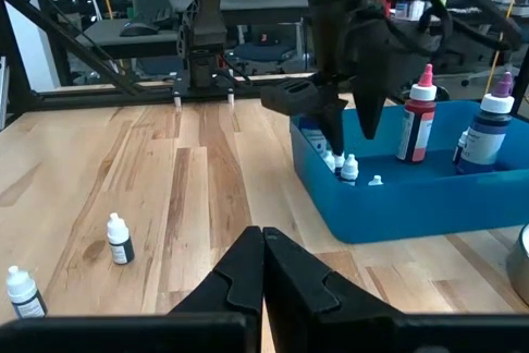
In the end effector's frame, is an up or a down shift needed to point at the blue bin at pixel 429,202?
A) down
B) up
A)
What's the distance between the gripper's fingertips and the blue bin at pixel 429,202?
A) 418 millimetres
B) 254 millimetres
B)
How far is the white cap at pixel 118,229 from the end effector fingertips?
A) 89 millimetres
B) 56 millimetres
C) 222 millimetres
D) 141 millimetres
C)
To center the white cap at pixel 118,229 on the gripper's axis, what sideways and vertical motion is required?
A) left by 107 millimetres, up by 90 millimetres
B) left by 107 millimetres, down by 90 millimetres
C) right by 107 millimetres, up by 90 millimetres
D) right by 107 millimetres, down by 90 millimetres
B)
